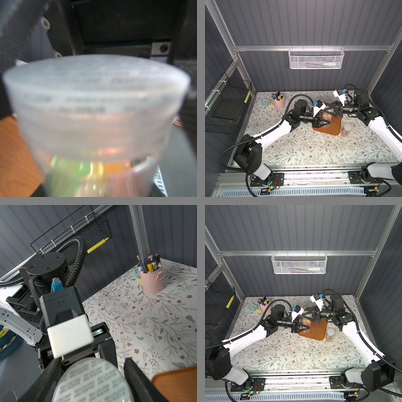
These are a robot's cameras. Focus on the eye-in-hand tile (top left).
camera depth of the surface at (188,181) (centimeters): 44.8
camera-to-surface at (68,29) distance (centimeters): 7.8
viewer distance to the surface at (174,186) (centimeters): 40.8
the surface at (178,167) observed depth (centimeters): 47.2
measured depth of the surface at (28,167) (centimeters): 28.0
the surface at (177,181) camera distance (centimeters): 42.8
